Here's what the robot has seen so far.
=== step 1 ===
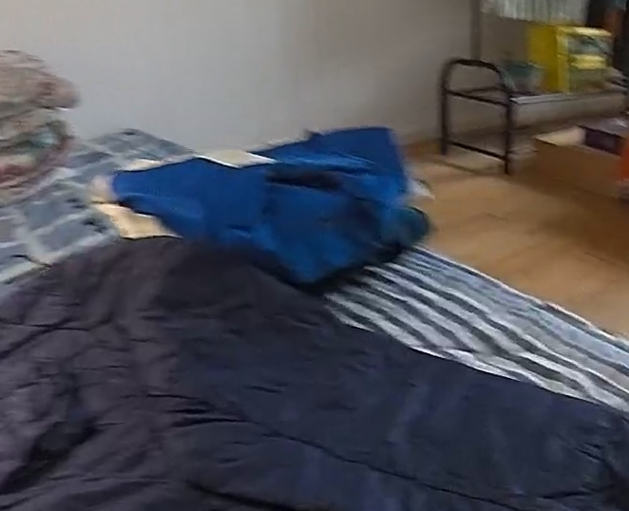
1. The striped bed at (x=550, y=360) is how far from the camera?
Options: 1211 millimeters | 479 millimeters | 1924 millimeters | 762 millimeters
479 millimeters
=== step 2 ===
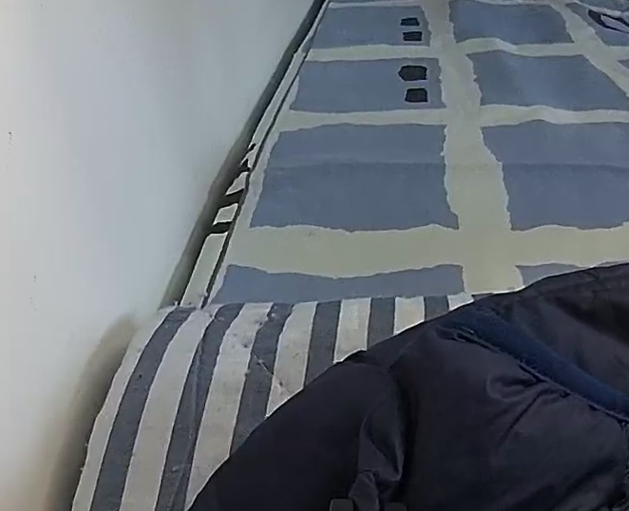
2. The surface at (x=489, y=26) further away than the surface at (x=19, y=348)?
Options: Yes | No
Yes
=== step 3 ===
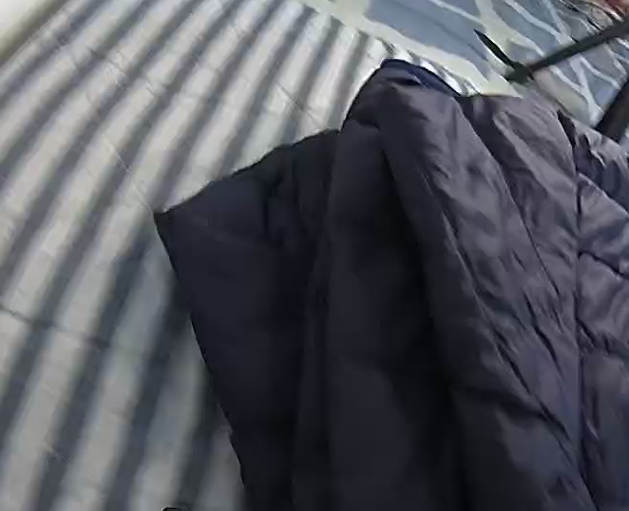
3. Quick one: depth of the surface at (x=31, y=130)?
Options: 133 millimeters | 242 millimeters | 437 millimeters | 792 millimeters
242 millimeters
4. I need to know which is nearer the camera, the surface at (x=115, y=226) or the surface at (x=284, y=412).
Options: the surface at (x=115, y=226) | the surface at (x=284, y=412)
the surface at (x=284, y=412)
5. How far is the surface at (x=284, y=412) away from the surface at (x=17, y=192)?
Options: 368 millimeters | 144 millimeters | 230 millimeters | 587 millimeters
144 millimeters
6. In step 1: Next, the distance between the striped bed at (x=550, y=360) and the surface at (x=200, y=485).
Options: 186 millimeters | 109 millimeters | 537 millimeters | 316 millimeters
316 millimeters
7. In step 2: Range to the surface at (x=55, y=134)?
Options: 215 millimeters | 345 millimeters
215 millimeters
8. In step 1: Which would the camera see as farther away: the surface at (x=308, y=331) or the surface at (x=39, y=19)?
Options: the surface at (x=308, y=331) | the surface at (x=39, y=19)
the surface at (x=39, y=19)
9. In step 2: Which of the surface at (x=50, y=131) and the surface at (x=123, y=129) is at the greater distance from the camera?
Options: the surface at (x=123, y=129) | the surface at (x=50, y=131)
the surface at (x=123, y=129)
